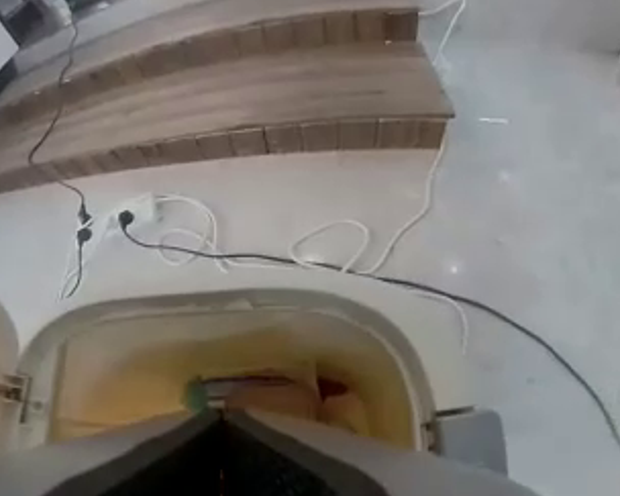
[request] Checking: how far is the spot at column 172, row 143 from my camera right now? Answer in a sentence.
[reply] The spot at column 172, row 143 sits about 714 mm away.
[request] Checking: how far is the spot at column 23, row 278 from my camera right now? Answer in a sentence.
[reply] The spot at column 23, row 278 sits about 624 mm away.
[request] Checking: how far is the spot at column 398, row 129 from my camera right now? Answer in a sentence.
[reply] The spot at column 398, row 129 sits about 682 mm away.
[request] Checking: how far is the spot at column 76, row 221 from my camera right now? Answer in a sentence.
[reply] The spot at column 76, row 221 sits about 706 mm away.
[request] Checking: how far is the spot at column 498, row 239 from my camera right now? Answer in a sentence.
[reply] The spot at column 498, row 239 sits about 609 mm away.
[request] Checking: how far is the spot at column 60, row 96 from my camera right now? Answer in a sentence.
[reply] The spot at column 60, row 96 sits about 850 mm away.
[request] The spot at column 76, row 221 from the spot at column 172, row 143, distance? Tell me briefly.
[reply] Roughly 366 mm.
